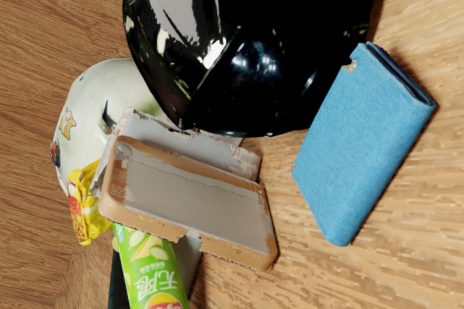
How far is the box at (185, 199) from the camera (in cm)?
70.4
